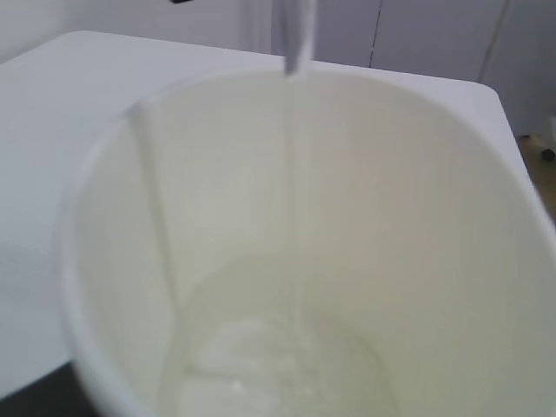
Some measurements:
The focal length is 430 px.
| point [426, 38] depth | 1.5 m |
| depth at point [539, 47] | 1.4 m |
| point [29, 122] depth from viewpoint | 0.4 m |
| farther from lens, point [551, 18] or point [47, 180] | Point [551, 18] |
